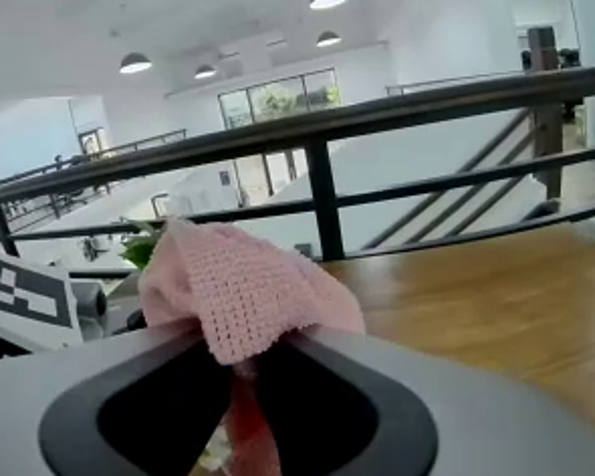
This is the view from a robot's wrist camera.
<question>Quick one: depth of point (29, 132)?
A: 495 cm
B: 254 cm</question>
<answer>A: 495 cm</answer>
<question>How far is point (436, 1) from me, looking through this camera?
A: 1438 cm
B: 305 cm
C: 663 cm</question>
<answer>B: 305 cm</answer>
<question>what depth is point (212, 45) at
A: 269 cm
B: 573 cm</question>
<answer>B: 573 cm</answer>
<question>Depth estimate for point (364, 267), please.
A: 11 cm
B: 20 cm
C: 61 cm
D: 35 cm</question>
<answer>C: 61 cm</answer>
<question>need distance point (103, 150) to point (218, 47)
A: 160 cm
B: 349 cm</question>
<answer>B: 349 cm</answer>
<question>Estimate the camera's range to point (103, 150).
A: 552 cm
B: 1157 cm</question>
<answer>A: 552 cm</answer>
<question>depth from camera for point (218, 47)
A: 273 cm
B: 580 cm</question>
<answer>B: 580 cm</answer>
